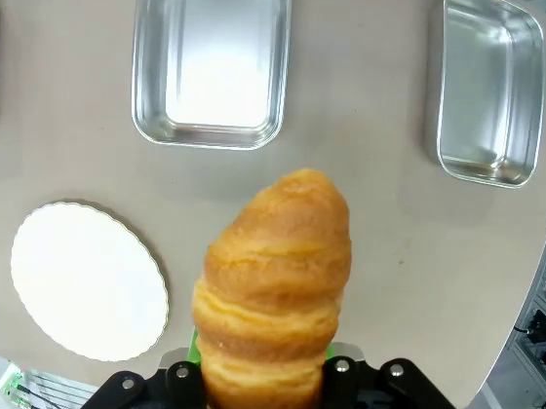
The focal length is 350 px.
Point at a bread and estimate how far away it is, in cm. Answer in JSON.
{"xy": [267, 294], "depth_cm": 9.4}
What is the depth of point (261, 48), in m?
0.300
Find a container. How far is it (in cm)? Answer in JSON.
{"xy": [212, 58], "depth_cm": 30.8}
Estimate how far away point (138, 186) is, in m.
0.359
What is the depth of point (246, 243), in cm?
9.9
